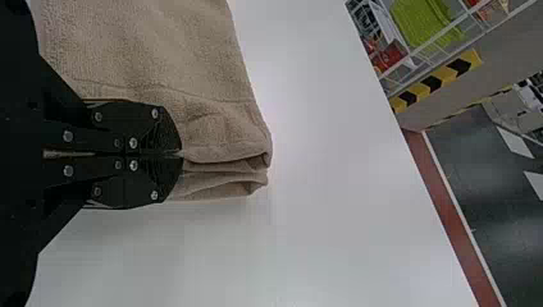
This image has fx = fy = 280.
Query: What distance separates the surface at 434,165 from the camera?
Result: Approx. 2.72 m
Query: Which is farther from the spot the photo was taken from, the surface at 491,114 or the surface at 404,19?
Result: The surface at 491,114
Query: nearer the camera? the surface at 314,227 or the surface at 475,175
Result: The surface at 314,227
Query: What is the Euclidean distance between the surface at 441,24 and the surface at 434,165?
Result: Approx. 1.78 m
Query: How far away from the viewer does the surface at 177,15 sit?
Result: Approx. 0.27 m
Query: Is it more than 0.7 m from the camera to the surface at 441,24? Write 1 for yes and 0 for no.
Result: 1
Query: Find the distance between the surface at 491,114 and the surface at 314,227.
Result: Approx. 7.03 m
